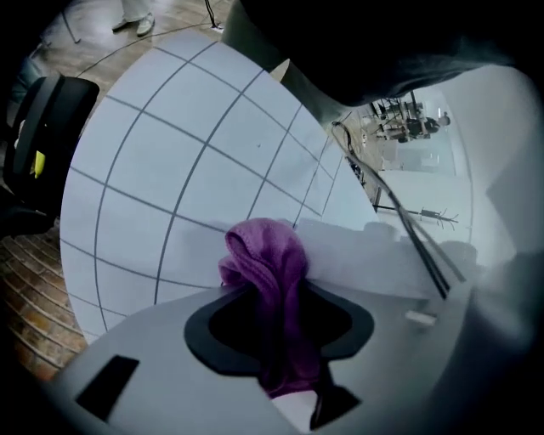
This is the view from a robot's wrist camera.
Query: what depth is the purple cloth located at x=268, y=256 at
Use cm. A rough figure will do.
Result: It's 9cm away.
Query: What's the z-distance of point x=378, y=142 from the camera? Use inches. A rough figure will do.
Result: I'd say 80in.
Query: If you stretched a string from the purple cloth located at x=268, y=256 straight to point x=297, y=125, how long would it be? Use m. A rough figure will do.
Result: Somewhere around 0.16m.
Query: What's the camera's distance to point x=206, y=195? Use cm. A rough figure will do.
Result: Close to 10cm.
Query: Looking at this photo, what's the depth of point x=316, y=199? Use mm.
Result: Roughly 185mm from the viewpoint.
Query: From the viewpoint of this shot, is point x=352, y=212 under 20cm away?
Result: nope
